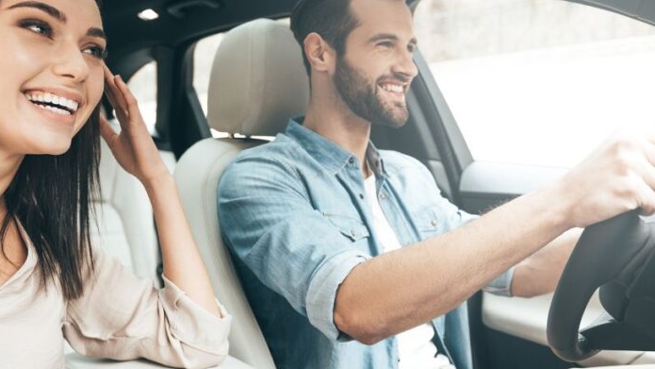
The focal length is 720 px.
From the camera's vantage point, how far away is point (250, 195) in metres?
1.21

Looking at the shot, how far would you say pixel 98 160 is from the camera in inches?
44.6

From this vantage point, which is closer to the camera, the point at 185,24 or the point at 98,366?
the point at 98,366

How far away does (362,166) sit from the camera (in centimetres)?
137

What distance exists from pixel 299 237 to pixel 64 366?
15.4 inches

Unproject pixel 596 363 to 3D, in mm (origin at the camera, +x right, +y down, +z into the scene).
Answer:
(539, 360, 1455)

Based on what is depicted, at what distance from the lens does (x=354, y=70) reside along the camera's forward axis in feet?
4.28

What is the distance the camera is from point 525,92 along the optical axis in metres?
1.52

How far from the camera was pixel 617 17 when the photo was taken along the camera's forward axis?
47.1 inches

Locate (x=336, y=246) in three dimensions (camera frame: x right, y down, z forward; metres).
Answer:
(0.01, 0.09, 1.08)

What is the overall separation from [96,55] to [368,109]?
20.3 inches

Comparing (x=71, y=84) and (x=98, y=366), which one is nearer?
(x=71, y=84)

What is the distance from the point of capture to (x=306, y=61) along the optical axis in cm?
138

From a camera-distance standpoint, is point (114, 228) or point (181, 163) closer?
point (181, 163)

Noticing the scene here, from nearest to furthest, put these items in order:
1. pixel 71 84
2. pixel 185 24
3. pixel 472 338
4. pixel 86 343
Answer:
pixel 71 84 < pixel 86 343 < pixel 472 338 < pixel 185 24

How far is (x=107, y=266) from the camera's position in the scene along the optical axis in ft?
3.61

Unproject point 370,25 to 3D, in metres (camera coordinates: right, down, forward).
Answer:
(0.08, -0.29, 1.33)

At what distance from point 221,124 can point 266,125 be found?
0.10 metres

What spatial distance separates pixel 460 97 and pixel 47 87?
3.62 feet

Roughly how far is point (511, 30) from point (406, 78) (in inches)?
9.2

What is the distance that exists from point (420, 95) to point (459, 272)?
0.95 m

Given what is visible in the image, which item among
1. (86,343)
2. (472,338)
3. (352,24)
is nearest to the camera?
(86,343)

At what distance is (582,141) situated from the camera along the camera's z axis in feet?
4.65
